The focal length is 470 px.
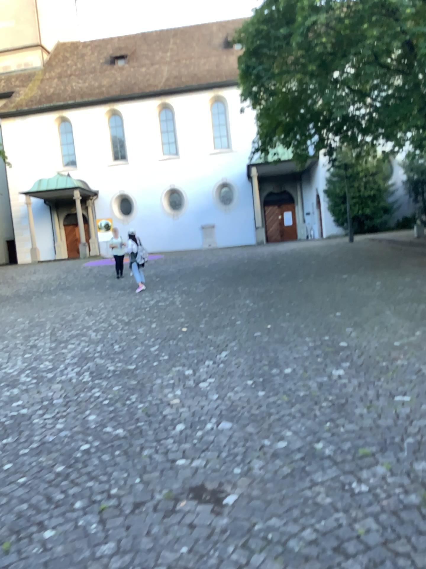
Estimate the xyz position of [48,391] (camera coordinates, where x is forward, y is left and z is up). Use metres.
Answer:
(4.70, 1.64, -1.13)

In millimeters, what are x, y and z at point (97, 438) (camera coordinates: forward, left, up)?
(3562, 869, -1211)

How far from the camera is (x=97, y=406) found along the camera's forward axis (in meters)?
4.20

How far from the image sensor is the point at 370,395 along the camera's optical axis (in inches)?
149

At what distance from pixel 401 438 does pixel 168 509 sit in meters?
1.57

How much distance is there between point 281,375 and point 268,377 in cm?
13

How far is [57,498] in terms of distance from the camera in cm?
275

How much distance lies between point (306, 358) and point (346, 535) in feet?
9.34

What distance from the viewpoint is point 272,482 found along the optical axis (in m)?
2.69

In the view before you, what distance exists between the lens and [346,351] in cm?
499

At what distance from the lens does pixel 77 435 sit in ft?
11.9

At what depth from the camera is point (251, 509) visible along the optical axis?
2.45m

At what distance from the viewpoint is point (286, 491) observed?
259 centimetres

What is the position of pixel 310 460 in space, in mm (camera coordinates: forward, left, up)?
(2900, -610, -1123)

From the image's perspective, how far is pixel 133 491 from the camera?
9.02ft
